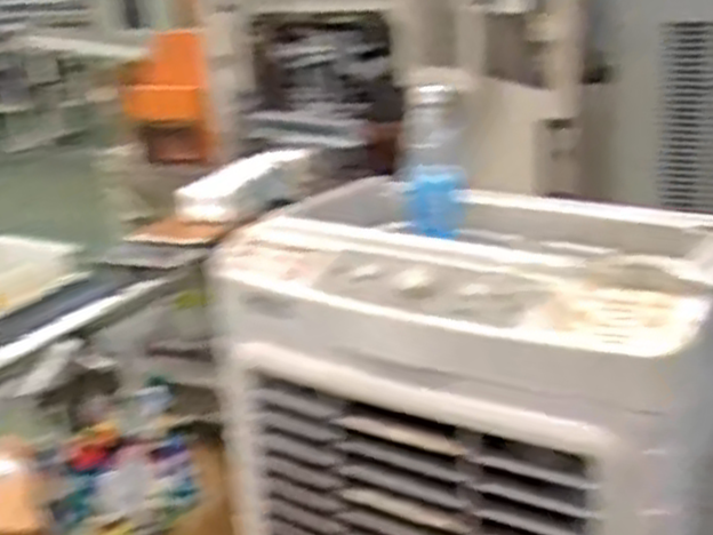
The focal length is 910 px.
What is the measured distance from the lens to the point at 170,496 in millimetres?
1886

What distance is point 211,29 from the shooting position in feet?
8.812

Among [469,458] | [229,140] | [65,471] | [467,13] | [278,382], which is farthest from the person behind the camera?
[229,140]

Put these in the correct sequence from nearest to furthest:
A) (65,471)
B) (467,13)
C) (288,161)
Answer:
(65,471)
(467,13)
(288,161)

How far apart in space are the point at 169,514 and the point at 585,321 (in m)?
1.290

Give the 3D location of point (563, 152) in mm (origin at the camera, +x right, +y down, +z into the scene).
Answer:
(424, -235, 1848)

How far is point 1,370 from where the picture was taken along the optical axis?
168.7 centimetres

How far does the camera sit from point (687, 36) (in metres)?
1.823

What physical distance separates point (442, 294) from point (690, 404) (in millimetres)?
262

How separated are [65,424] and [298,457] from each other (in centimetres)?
107.9

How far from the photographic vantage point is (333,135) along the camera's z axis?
2.417 metres

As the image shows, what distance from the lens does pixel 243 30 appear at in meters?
2.701

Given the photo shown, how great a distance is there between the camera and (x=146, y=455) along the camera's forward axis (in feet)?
6.101

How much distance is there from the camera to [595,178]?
2.186m

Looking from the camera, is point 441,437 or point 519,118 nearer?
point 441,437

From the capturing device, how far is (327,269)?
1.024 meters

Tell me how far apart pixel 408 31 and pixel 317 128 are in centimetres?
35.5

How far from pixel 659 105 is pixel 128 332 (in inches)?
52.87

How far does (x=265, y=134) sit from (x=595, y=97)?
0.865 meters

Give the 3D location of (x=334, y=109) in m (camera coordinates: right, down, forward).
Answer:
(-0.068, -0.483, 2.786)

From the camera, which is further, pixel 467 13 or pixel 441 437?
pixel 467 13

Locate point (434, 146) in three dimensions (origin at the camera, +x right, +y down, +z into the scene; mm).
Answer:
(99, -153, 1151)
